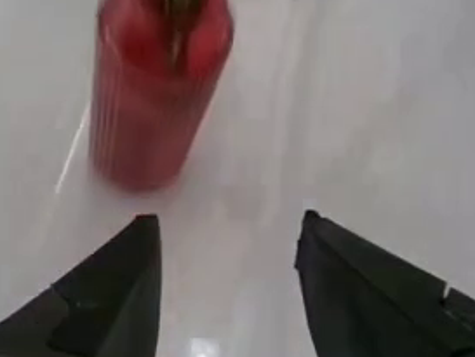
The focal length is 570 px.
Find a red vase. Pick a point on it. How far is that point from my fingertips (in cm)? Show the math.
Where the fingertips would meet: pixel (234, 239), depth ~ 11.0 cm
Red vase: pixel (152, 98), depth ~ 22.2 cm
Ahead = object depth - fingertip depth = 22.2 - 11.0 = 11.2 cm
Right of the fingertips ~ -2.2 cm
Down from the fingertips ~ -3.6 cm
Straight-line distance = sqrt(ahead**2 + right**2 + down**2) = sqrt(11.2**2 + (-2.2)**2 + (-3.6)**2) = 12.0 cm
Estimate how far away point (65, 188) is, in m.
0.293
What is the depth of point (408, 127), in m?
0.349
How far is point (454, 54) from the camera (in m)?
0.383
